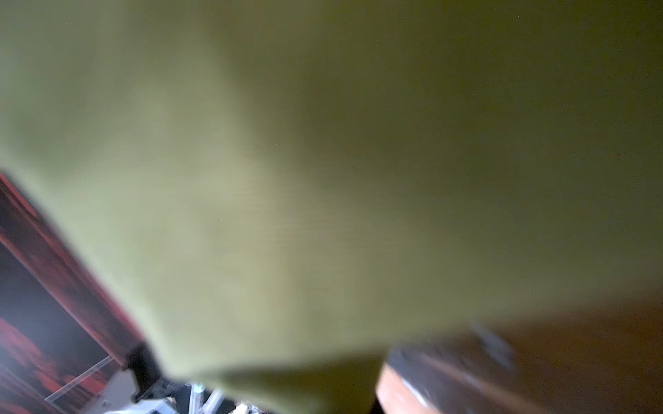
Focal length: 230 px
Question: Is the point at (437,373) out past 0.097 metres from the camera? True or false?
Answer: false

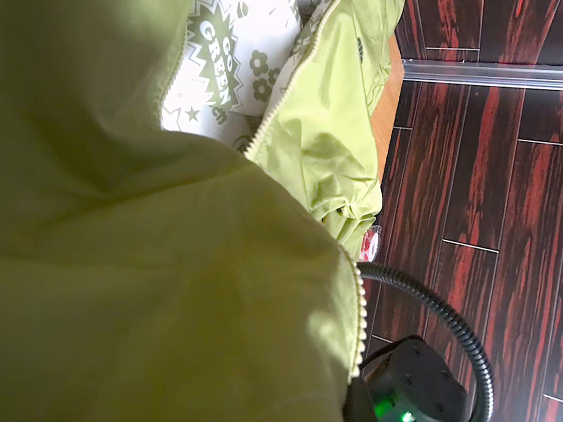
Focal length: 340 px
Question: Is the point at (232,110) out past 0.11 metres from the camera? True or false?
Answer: true

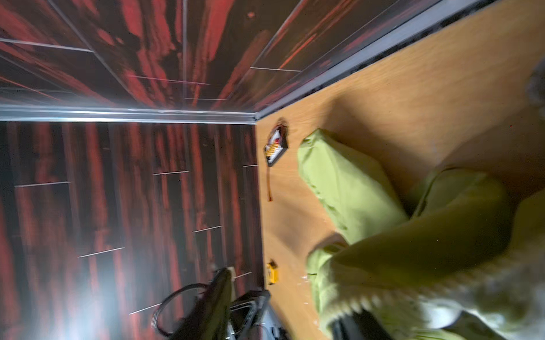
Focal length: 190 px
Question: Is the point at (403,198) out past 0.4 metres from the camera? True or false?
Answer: false

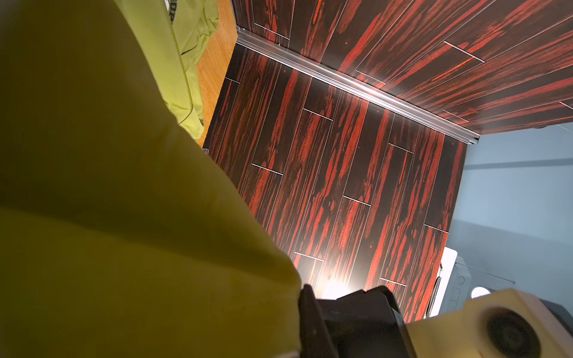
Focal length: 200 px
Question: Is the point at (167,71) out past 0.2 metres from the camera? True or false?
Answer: true

